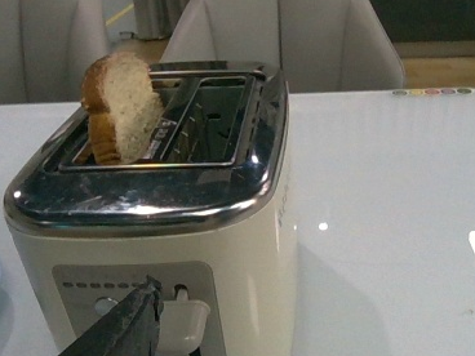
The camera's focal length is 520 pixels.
- the toaster at [155, 228] depth (cm): 25.3
- TCP lateral offset to the toaster at [155, 228] (cm): 8.4 left
- end effector lateral offset to the bread at [121, 106] (cm): 13.5 left
- the bread at [121, 106] forward offset from the jaw tips along the gripper's pointing direction (cm): 24.4
